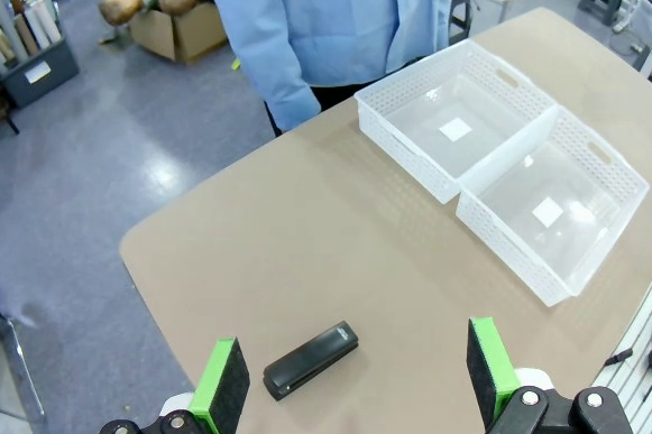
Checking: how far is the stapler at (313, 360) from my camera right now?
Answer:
43.4 cm
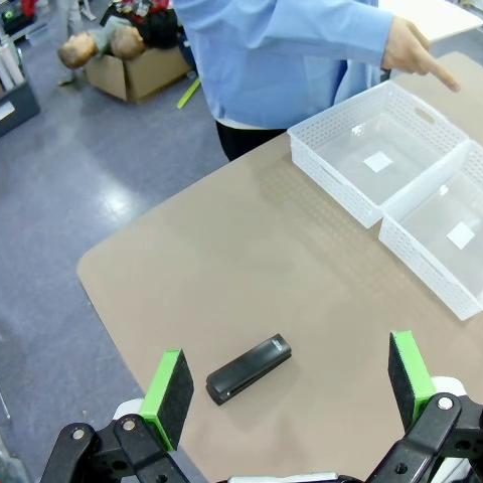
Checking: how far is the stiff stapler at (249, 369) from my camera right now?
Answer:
43.3 cm
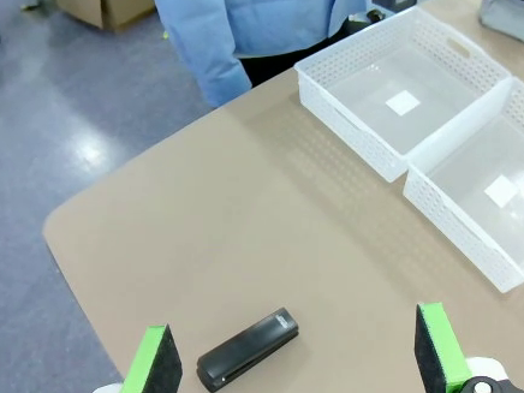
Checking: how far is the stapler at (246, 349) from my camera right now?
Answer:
43.3 cm
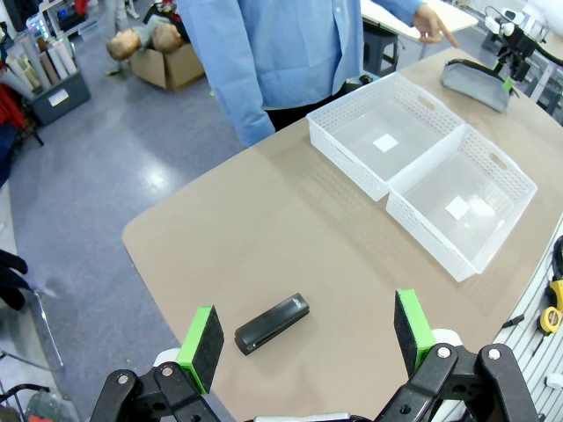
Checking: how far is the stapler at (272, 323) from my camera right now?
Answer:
43.4 cm
